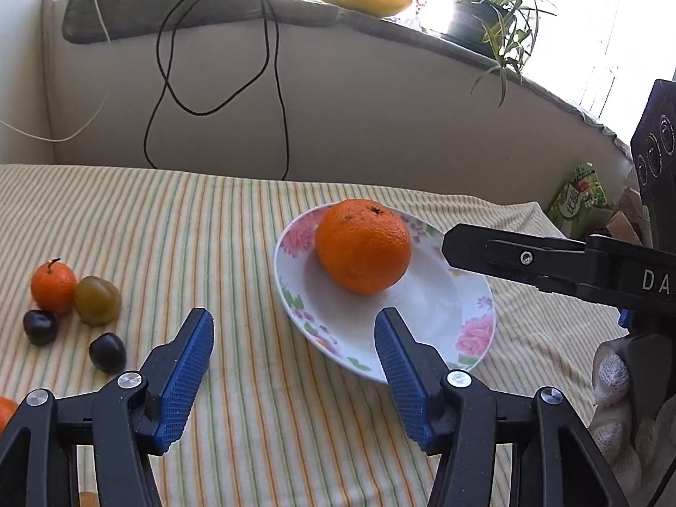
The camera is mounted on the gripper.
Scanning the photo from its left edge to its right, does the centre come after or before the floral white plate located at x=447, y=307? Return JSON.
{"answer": "before"}
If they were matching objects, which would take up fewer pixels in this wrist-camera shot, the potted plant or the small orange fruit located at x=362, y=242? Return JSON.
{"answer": "the potted plant"}
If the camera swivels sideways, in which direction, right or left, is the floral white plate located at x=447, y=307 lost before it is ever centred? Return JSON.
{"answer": "left"}
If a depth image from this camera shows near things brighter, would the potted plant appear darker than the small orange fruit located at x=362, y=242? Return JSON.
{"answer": "yes"}
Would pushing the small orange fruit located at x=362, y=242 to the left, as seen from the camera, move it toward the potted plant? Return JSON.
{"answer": "no"}
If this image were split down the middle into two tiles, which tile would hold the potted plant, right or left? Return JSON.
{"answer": "right"}
